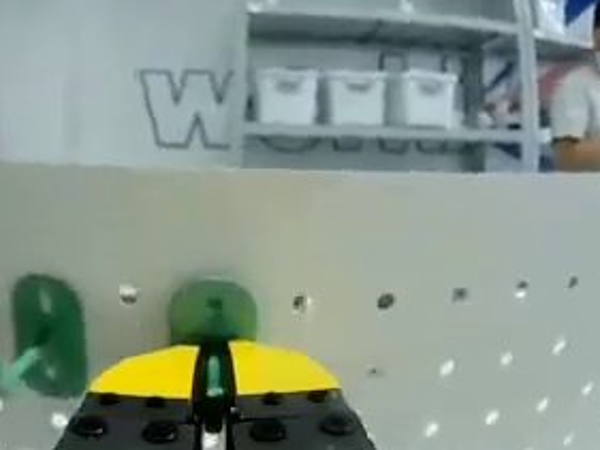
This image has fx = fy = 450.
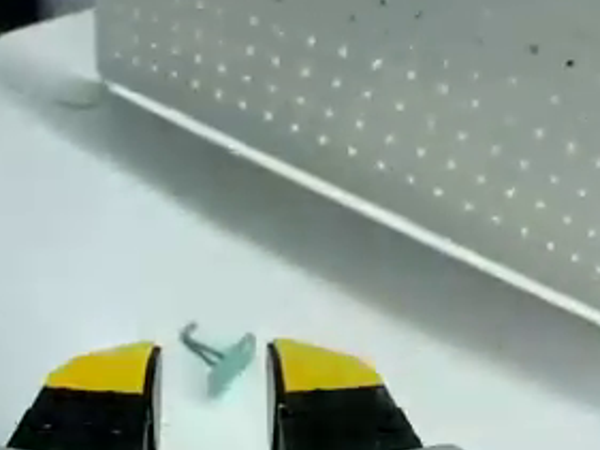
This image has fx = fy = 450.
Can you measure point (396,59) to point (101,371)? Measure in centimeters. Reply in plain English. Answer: Just about 27.7 cm.
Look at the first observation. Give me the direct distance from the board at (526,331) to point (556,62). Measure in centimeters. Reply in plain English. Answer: 284.8 cm
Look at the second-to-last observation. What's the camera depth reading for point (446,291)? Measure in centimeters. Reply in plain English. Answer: Close to 14.2 cm.
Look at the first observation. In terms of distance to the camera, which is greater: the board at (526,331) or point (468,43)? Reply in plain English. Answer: Point (468,43), I'd say.
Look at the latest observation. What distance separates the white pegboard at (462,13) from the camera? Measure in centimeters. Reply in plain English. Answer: Somewhere near 25.8 cm.
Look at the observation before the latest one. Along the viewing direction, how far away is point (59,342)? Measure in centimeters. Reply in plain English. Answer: Looks like 12.5 cm.
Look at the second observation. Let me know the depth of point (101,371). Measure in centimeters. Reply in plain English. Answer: Approximately 8.9 cm.
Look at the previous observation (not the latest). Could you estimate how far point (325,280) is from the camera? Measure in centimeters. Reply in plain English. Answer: The depth is 13.5 cm.
